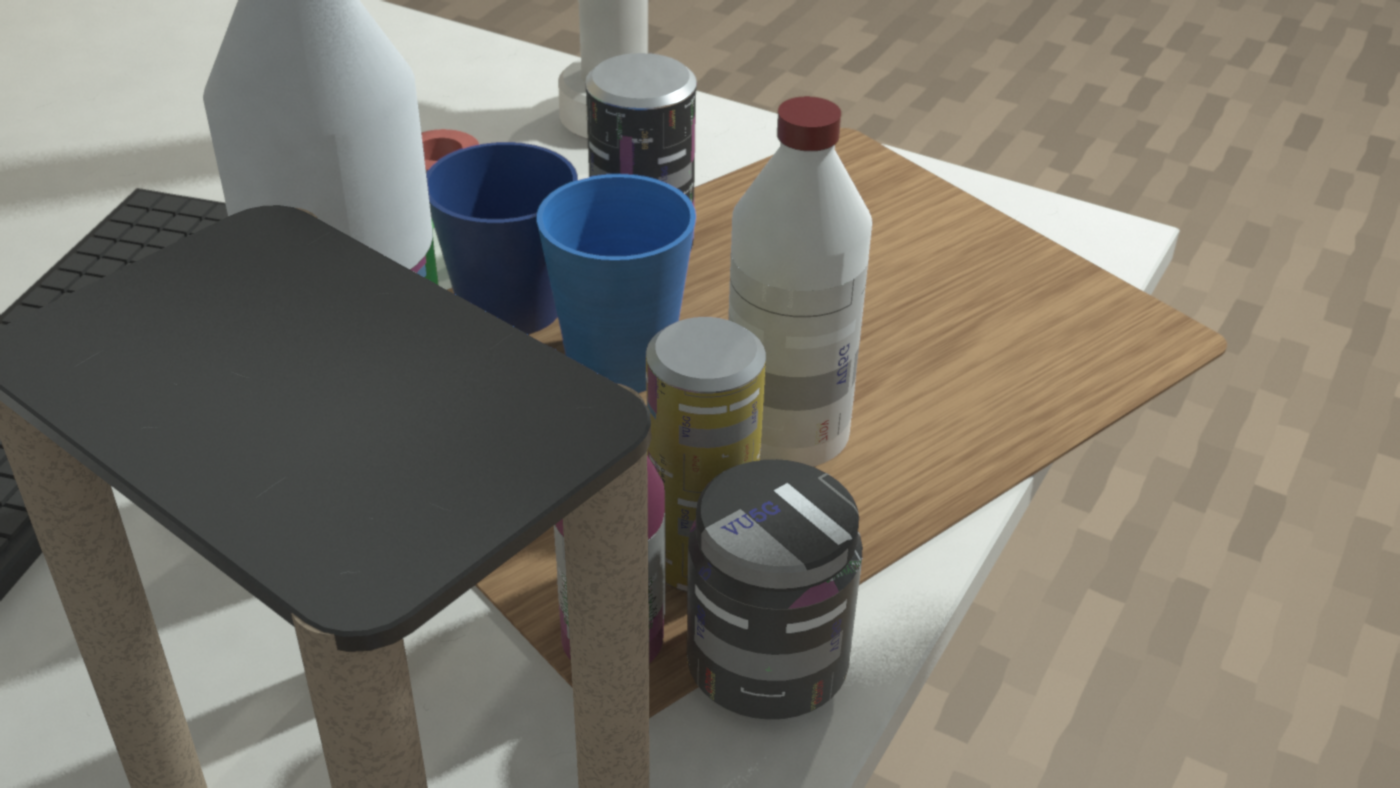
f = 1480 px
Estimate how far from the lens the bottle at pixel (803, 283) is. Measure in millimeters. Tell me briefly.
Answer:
Around 715mm.
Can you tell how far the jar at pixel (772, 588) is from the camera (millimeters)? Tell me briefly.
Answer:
605mm or so.
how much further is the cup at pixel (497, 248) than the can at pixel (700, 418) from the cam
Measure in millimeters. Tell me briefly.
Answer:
By about 180mm.
